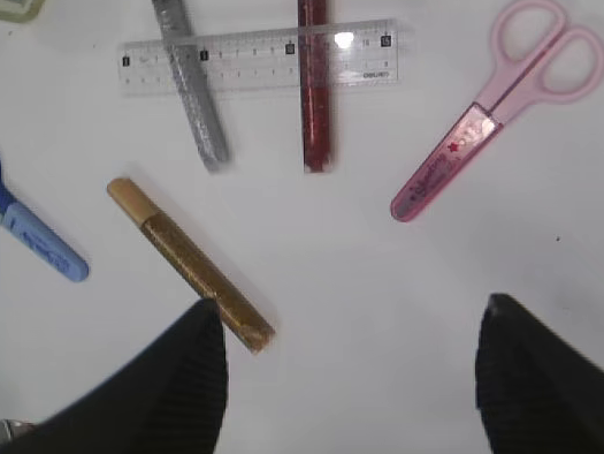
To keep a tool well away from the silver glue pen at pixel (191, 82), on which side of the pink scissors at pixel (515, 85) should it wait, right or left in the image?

right

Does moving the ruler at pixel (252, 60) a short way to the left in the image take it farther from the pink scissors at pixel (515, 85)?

yes

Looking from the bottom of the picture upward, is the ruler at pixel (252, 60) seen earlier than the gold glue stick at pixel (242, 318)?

no

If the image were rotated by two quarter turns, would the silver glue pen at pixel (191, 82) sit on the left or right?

right

